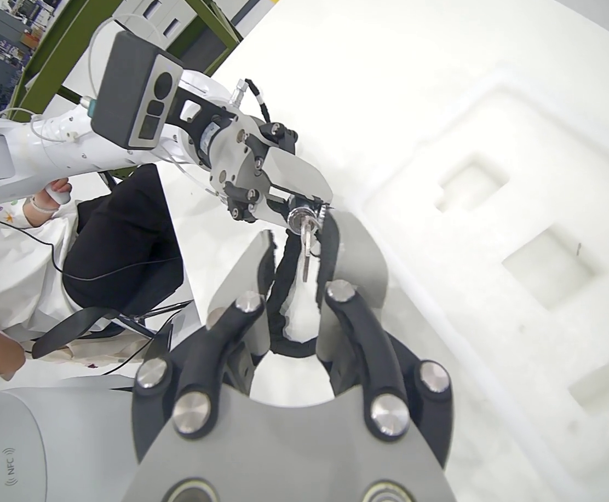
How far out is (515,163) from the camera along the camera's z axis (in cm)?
21.4

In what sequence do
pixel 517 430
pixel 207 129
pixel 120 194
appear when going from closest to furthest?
pixel 517 430
pixel 207 129
pixel 120 194

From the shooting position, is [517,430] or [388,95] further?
[388,95]

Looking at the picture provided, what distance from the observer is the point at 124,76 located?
0.146 meters

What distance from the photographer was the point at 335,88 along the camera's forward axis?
0.349m

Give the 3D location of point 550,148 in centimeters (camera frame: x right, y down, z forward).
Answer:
(20.8, -8.5, 20.3)

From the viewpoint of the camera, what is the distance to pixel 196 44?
1.027 meters

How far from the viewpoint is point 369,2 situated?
0.339 m

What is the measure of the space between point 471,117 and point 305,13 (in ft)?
1.183

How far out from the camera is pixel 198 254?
445 mm

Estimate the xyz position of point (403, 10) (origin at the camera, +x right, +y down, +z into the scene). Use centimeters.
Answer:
(13.2, -32.1, 31.1)

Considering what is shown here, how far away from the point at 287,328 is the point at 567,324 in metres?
0.271

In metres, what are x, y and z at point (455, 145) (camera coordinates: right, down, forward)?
(0.142, -0.099, 0.236)

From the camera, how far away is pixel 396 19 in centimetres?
31.5

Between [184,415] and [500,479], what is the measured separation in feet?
0.974

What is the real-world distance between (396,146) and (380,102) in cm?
6.9

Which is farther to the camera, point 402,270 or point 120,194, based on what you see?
point 120,194

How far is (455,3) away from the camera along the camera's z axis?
0.279 metres

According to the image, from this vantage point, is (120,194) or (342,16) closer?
(342,16)

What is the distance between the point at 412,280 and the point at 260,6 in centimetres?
207.6

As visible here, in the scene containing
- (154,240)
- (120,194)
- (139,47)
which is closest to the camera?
(139,47)

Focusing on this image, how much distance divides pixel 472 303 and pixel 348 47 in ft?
1.207

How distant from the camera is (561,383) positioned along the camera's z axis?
18.1 cm
